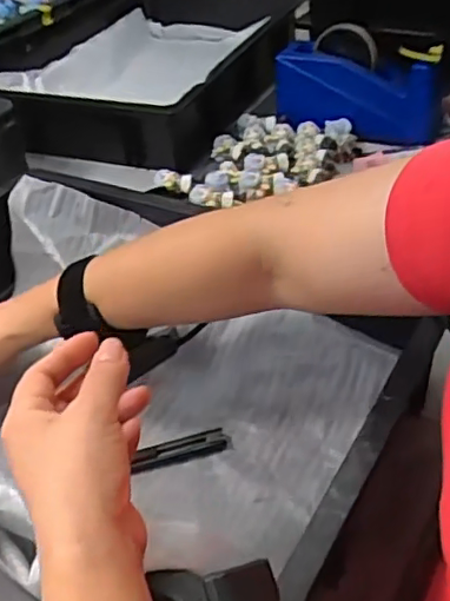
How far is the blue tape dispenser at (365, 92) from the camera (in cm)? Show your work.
Opposite edges: (275, 80), (439, 109)
Real span ≈ 19.0 cm
Span in the image = √((439 − 275)² + (109 − 80)²) = 167 px
Focal length ≈ 680 px
Distance from the camera = focal length × real span ÷ span in the image = 680 × 19.0 ÷ 167 = 77.4 cm
